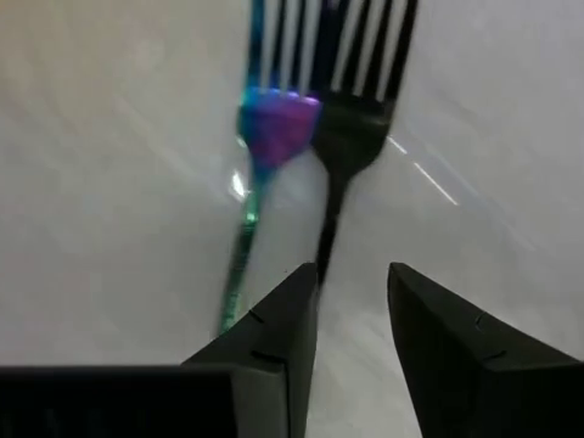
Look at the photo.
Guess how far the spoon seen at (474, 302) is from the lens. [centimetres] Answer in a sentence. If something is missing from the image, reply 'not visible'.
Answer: not visible
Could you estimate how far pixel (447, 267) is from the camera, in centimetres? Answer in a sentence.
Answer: The depth is 12.2 cm.
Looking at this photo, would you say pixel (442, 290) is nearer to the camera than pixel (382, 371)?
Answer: Yes.
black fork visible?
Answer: Yes.
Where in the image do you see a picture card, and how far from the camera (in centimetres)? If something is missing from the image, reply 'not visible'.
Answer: not visible
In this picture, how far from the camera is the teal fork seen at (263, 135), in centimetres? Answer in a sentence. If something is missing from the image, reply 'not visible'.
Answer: The teal fork seen at (263, 135) sits about 12.3 cm away.
